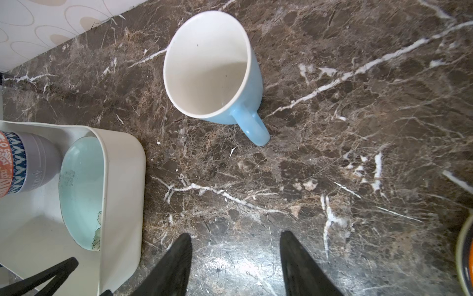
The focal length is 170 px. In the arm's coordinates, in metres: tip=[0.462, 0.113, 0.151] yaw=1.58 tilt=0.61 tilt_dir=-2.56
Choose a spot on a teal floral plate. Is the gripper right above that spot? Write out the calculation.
Teal floral plate: at (82, 192)
Spot straight below the gripper: (270, 191)
Offset right in the picture: about -0.388 m
Offset up in the picture: about -0.027 m
Picture right, in the arm's axes = (cos(yaw), sin(yaw)) = (cos(1.58), sin(1.58)) = (-0.009, 1.000)
Picture up, in the arm's axes = (-sin(yaw), cos(yaw)) = (-1.000, -0.009)
Move = offset right * picture right + offset up * picture up = -0.388 * (-0.009, 1.000) + (-0.027) * (-1.000, -0.009) = (0.030, -0.388) m
Target = tip + move = (0.462, 0.113) + (0.030, -0.388) = (0.492, -0.275) m
Distance to move = sqrt(0.030^2 + (-0.388)^2) = 0.389 m
Lined up (within 0.02 m)? 0.389 >= 0.02, so no
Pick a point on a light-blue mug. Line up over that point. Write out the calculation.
Light-blue mug: at (209, 66)
Spot straight below the gripper: (270, 191)
Offset right in the picture: about -0.060 m
Offset up in the picture: about 0.140 m
Picture right, in the arm's axes = (cos(yaw), sin(yaw)) = (cos(1.58), sin(1.58)) = (-0.009, 1.000)
Picture up, in the arm's axes = (-sin(yaw), cos(yaw)) = (-1.000, -0.009)
Move = offset right * picture right + offset up * picture up = -0.060 * (-0.009, 1.000) + 0.140 * (-1.000, -0.009) = (-0.139, -0.061) m
Target = tip + move = (0.462, 0.113) + (-0.139, -0.061) = (0.323, 0.052) m
Distance to move = sqrt((-0.139)^2 + (-0.061)^2) = 0.152 m
Already lined up (within 0.02 m)? 0.152 >= 0.02, so no
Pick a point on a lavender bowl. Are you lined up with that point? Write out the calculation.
Lavender bowl: at (41, 158)
Spot straight below the gripper: (270, 191)
Offset right in the picture: about -0.435 m
Offset up in the picture: about 0.038 m
Picture right, in the arm's axes = (cos(yaw), sin(yaw)) = (cos(1.58), sin(1.58)) = (-0.009, 1.000)
Picture up, in the arm's axes = (-sin(yaw), cos(yaw)) = (-1.000, -0.009)
Move = offset right * picture right + offset up * picture up = -0.435 * (-0.009, 1.000) + 0.038 * (-1.000, -0.009) = (-0.034, -0.435) m
Target = tip + move = (0.462, 0.113) + (-0.034, -0.435) = (0.428, -0.322) m
Distance to move = sqrt((-0.034)^2 + (-0.435)^2) = 0.436 m
Lined up (within 0.02 m)? 0.436 >= 0.02, so no
